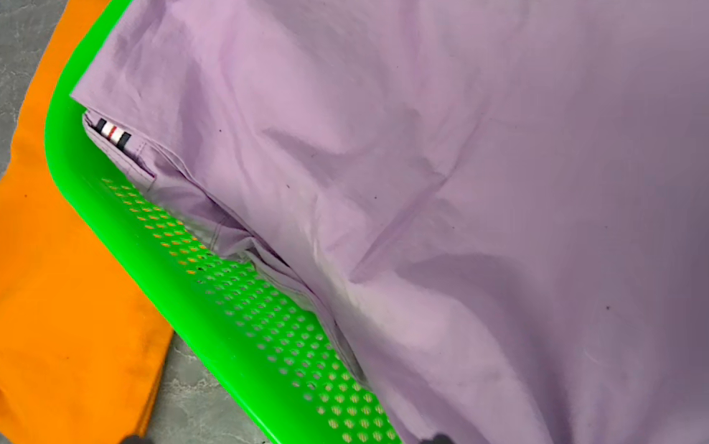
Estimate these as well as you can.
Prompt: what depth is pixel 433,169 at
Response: 26.4 cm

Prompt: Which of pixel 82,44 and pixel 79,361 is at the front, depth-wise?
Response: pixel 82,44

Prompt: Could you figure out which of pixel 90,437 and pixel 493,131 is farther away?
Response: pixel 90,437

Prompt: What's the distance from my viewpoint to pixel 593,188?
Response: 23.0 cm

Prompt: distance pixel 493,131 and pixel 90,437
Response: 33.0 cm

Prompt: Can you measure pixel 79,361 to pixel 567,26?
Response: 37.3 cm

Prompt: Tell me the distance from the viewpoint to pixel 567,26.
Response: 24.8 cm

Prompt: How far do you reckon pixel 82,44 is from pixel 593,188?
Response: 28.6 cm

